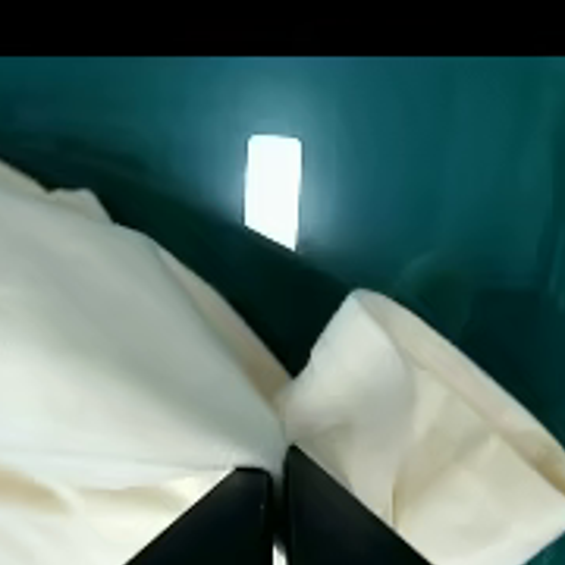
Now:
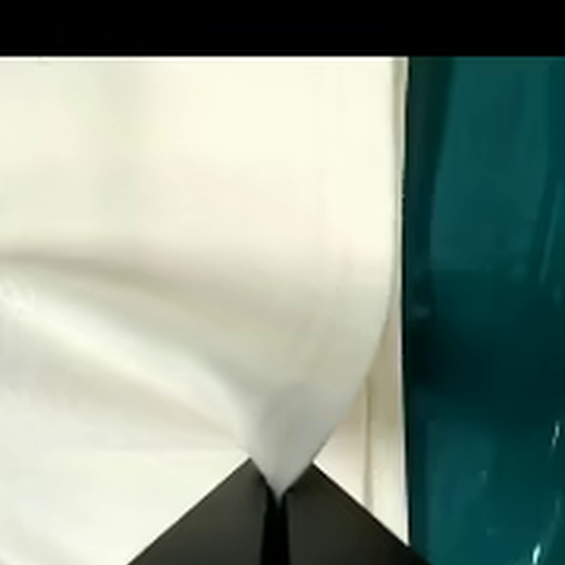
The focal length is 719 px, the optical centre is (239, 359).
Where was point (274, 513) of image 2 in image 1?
on the gripper
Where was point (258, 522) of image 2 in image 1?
on the gripper
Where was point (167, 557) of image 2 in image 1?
on the gripper
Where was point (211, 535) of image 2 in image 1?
on the gripper
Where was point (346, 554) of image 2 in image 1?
on the gripper
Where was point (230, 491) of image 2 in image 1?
on the gripper
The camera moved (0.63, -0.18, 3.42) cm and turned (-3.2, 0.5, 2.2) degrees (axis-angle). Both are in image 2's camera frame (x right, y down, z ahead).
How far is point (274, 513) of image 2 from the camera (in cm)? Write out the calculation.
Match in image 1: it moves with the camera, so can't triangulate
Depth ≈ 13.2 cm
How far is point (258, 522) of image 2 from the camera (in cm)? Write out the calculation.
Match in image 1: it moves with the camera, so can't triangulate
Depth ≈ 12.3 cm
